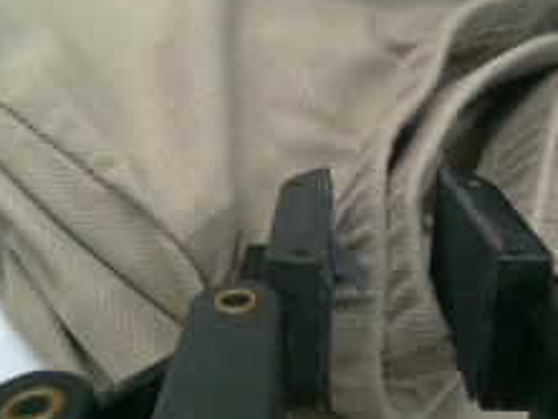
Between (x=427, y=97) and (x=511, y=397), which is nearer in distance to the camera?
(x=511, y=397)

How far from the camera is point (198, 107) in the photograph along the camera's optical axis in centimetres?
11.3

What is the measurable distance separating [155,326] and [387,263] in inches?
1.65

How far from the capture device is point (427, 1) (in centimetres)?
16.0

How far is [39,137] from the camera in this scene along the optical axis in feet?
0.339

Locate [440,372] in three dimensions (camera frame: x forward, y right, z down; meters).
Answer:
(0.096, 0.029, 0.029)

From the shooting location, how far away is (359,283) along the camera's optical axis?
94 mm

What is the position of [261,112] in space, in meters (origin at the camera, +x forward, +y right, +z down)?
(0.129, -0.004, -0.023)

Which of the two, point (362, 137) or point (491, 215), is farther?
point (362, 137)

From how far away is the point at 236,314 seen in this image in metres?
0.070

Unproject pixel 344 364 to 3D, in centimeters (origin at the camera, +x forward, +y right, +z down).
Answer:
(9.3, 1.1, 2.6)

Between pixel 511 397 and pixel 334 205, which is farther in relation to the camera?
pixel 334 205

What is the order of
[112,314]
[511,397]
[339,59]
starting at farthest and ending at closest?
[339,59] > [112,314] > [511,397]

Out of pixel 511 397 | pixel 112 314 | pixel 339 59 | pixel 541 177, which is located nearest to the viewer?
pixel 511 397

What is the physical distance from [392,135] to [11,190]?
0.070 metres

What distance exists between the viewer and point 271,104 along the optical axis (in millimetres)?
131

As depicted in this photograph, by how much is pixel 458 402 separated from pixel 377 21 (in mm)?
105

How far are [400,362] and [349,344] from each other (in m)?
0.011

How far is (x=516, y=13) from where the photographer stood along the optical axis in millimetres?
131

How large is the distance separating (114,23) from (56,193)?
5.0 centimetres

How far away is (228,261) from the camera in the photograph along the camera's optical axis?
4.13 inches

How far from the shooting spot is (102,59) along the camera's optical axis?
0.121m

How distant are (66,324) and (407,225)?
6.1cm
